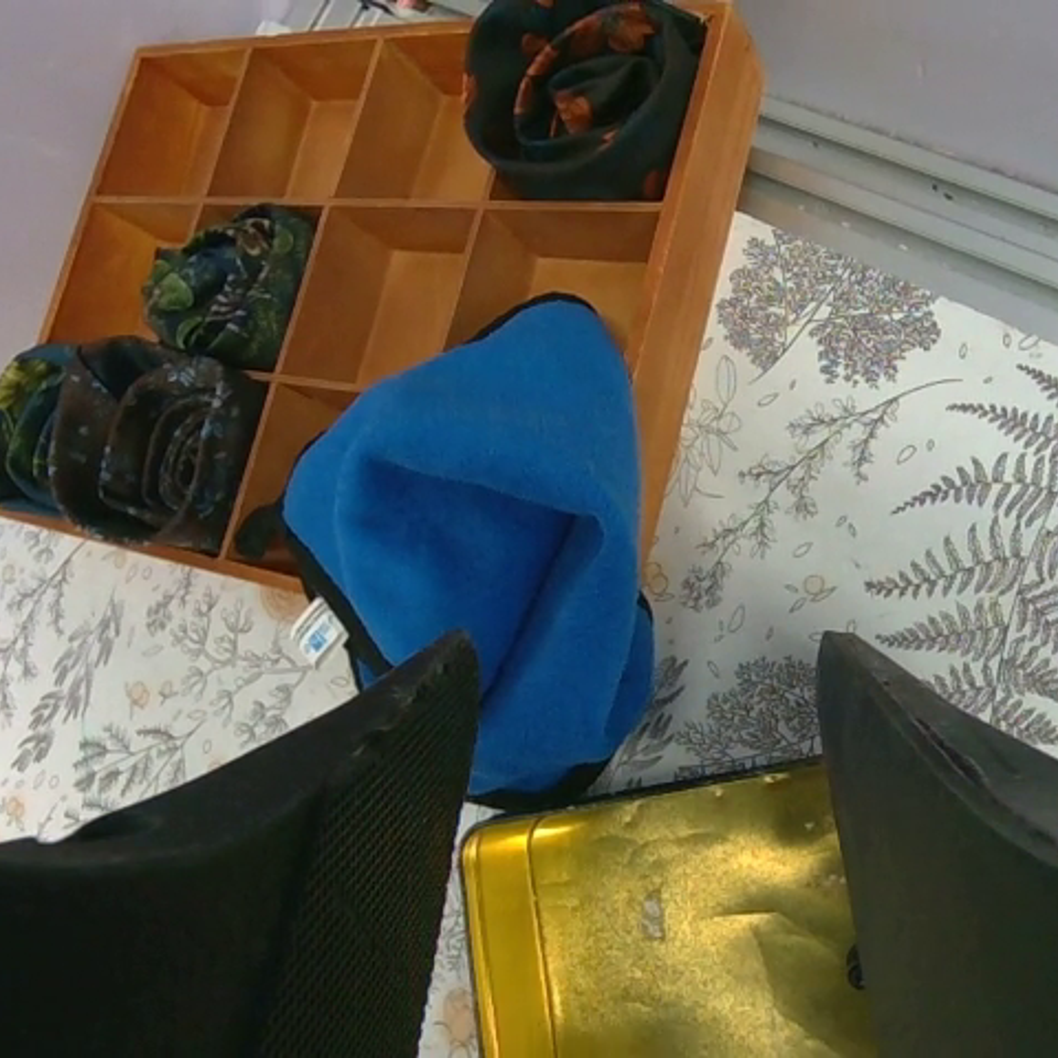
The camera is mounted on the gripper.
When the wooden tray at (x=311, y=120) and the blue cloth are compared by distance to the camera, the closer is the blue cloth.
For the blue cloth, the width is 10.1 cm.
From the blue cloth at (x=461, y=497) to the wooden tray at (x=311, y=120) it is 31.1 cm.
